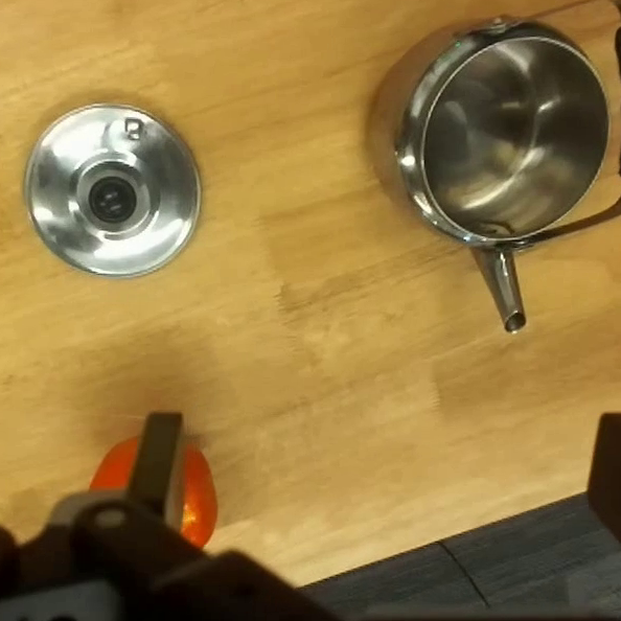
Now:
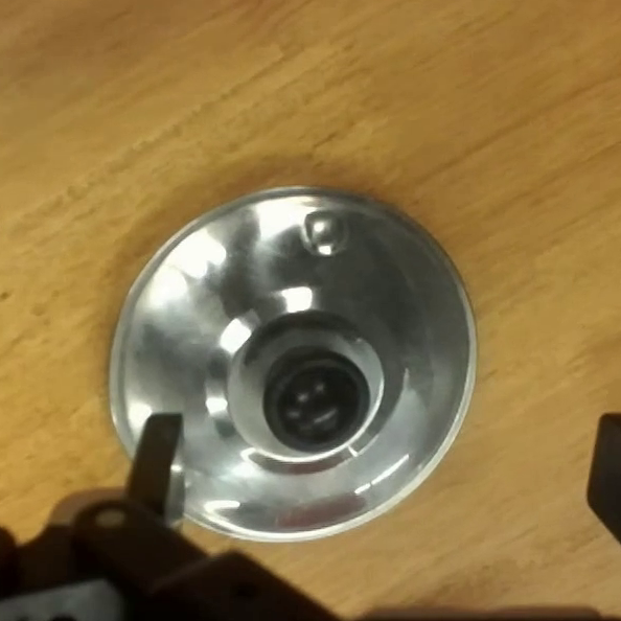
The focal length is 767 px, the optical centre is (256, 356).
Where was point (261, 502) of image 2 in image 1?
[86, 249]
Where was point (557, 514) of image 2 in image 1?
[239, 300]
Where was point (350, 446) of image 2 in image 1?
[131, 232]
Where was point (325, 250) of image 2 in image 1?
[134, 136]
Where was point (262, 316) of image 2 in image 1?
[98, 159]
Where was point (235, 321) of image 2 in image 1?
[85, 159]
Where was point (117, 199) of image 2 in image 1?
[44, 92]
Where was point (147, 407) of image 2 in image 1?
[40, 190]
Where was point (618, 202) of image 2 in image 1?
[281, 148]
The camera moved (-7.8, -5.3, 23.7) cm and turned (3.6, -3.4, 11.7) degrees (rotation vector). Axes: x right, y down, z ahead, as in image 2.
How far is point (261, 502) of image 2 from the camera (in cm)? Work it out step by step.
Match in image 1: (86, 249)
Lens distortion: small
Corrected for the turn = (86, 249) rotated by (-3.6, 3.4, -11.7) degrees = (121, 330)
Disparity in y = 330 - 502 = -172 px
Pixels from centre = 330 - 356 = -26 px
Depth = (focal length * move down - pixels from centre * move ahead) / disparity = (767 * (-5.3) - (-26) * 23.7) / (-172) = (-4065.1 - (-616.2)) / (-172) = -3448.9 / (-172) = 20.1 cm
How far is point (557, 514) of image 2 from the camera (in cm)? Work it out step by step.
Match in image 1: (239, 300)
Lens distortion: small
Corrected for the turn = (239, 300) rotated by (-3.6, 3.4, -11.7) degrees = (278, 348)
Disparity in x = 278 - 557 = -279 px
Pixels from centre = 278 - 256 = 22 px
Depth = (focal length * move right - pixels from centre * move ahead) / disparity = (767 * (-7.8) - 22 * 23.7) / (-279) = (-5982.6 - 521.4) / (-279) = -6504 / (-279) = 23.3 cm
